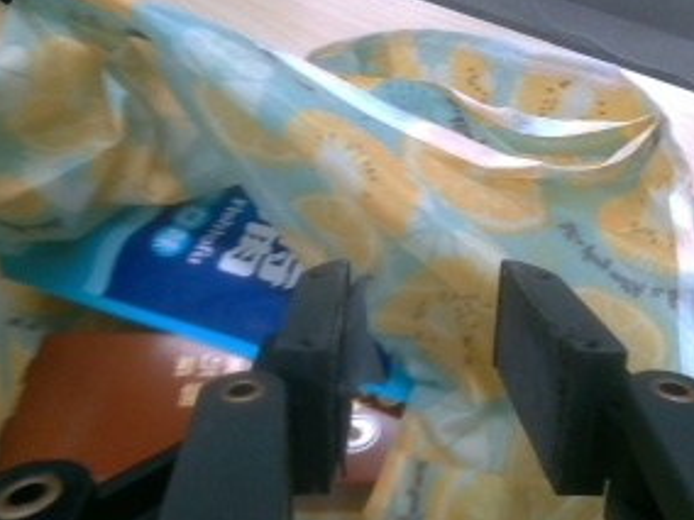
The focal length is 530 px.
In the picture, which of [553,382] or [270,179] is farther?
[270,179]

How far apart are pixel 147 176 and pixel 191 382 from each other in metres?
0.090

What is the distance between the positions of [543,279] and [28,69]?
18.9 centimetres

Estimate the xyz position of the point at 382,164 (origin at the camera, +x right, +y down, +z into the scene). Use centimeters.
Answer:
(1.1, -2.8, 15.5)

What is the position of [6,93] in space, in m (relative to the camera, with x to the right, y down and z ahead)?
(-0.118, -0.058, 0.190)

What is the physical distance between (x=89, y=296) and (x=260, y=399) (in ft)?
0.582

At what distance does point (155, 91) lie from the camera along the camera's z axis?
0.667 ft

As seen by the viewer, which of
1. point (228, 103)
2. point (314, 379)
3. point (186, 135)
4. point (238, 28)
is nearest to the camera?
point (314, 379)

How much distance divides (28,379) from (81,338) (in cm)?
2.4

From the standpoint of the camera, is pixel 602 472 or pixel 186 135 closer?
pixel 602 472

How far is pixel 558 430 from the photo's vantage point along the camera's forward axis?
0.074 m

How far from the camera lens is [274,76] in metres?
0.169

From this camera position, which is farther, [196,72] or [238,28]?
[238,28]

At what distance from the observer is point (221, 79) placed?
168mm

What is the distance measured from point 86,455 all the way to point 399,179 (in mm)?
143

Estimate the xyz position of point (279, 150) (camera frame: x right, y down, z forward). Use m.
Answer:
(-0.021, -0.034, 0.166)

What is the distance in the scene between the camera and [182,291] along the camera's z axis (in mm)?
212

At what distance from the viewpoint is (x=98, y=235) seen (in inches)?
9.07

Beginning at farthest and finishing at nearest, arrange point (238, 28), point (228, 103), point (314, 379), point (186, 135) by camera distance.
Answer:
point (238, 28), point (186, 135), point (228, 103), point (314, 379)

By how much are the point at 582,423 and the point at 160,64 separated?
0.556 ft

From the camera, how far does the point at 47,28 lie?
194mm

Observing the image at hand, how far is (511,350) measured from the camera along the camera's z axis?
94mm

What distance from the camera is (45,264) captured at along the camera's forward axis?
22.5cm
